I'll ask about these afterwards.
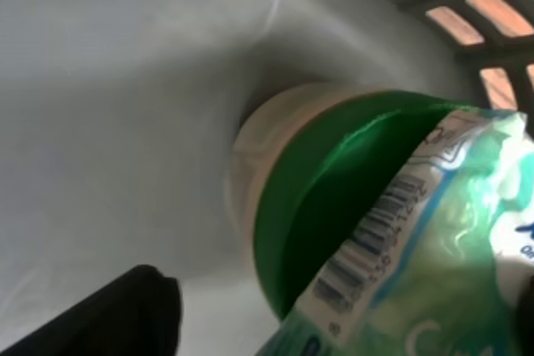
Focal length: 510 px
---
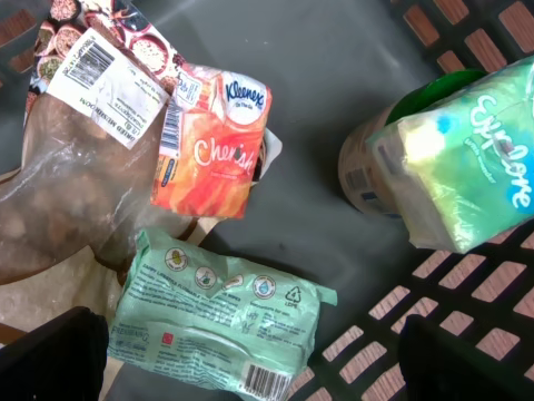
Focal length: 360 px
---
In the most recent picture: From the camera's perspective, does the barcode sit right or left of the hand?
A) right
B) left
B

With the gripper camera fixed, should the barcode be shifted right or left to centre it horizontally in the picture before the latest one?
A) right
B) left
B

